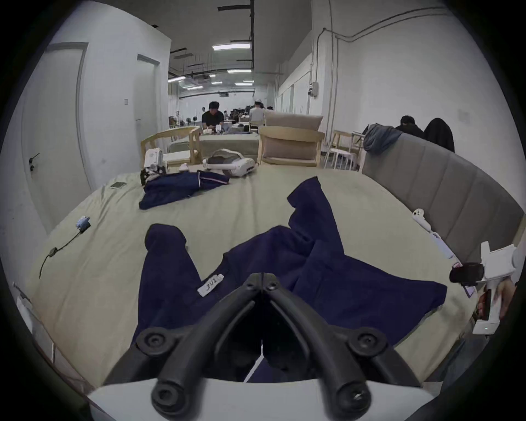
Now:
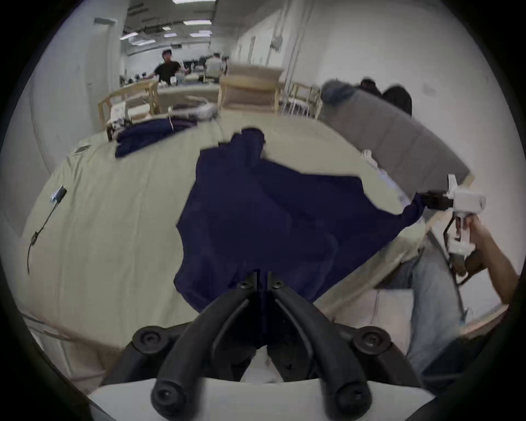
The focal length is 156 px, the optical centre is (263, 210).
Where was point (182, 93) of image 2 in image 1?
[225, 142]
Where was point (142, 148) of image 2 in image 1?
[166, 203]
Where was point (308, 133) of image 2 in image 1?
[353, 192]
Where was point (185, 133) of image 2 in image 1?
[213, 193]
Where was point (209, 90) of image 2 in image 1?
[251, 141]
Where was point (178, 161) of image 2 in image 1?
[196, 229]
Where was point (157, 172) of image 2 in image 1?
hidden
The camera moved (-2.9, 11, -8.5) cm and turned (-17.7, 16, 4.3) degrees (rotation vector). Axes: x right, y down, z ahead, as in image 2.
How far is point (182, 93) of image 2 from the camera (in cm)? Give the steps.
In image 1: (225, 142)
Lens distortion: too large to triangulate
Estimated depth ≈ 137.3 cm
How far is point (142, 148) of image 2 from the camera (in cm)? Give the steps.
In image 1: (166, 203)
Lens distortion: too large to triangulate
Estimated depth ≈ 46.0 cm
